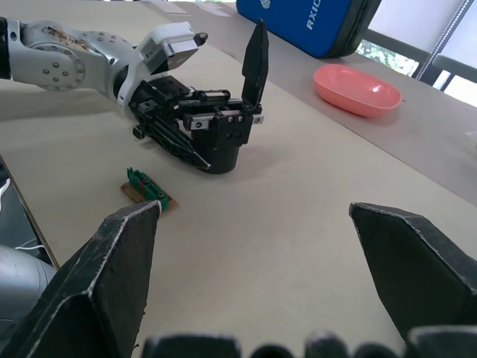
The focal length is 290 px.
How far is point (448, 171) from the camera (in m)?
0.387
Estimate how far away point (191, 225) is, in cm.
24.1
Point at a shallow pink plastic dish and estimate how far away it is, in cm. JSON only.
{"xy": [360, 93], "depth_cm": 50.8}
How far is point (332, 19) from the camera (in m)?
0.596
